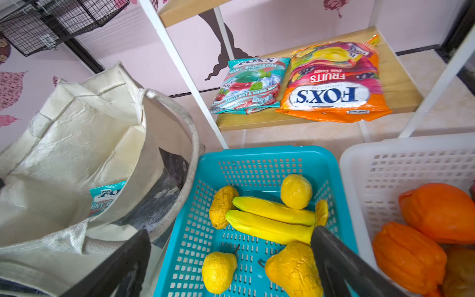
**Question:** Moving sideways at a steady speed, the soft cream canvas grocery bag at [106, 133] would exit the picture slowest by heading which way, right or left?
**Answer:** Right.

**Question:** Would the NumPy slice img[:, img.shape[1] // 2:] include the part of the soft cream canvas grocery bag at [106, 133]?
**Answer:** No.

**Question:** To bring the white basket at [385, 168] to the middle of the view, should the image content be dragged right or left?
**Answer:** Left.

